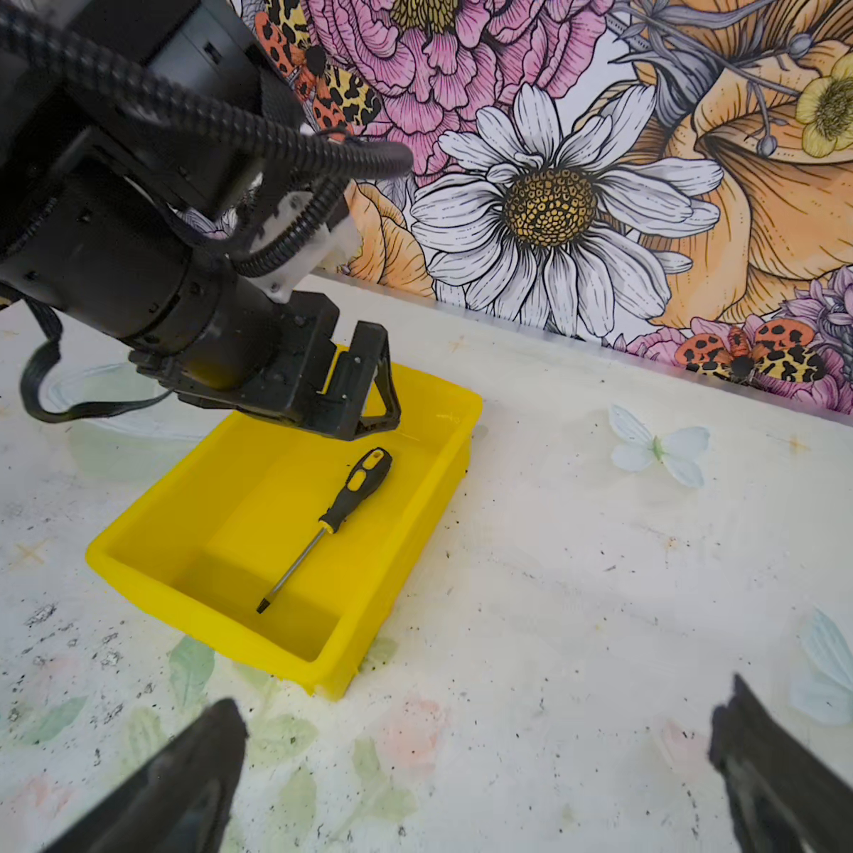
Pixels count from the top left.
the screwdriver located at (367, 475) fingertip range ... 32.4 centimeters
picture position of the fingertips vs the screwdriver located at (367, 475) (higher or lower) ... lower
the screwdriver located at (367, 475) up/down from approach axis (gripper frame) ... down by 11.3 centimeters
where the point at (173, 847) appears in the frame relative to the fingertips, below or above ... below
